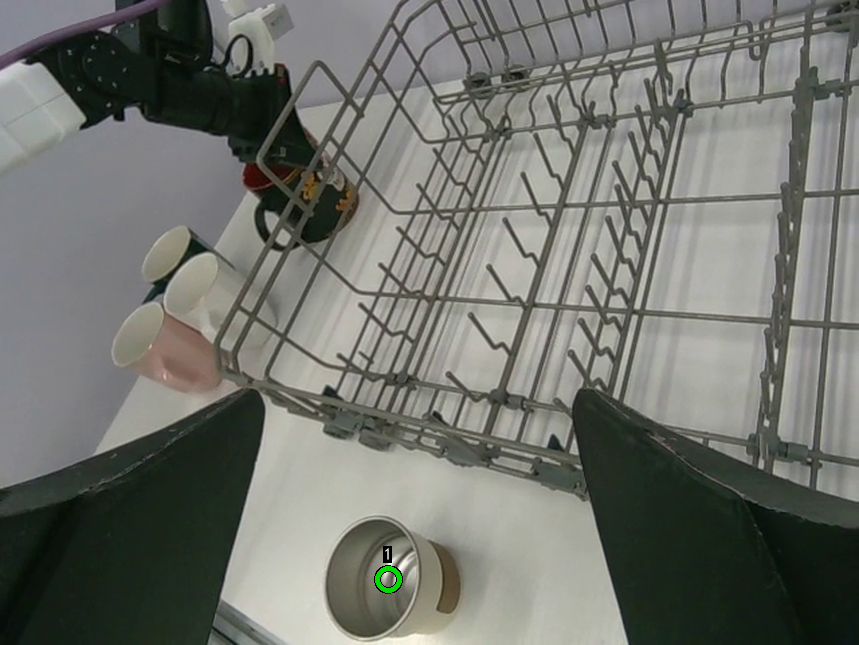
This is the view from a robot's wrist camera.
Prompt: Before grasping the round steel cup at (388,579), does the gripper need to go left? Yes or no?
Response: yes

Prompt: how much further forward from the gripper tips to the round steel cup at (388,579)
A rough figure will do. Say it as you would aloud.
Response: thirty-one millimetres

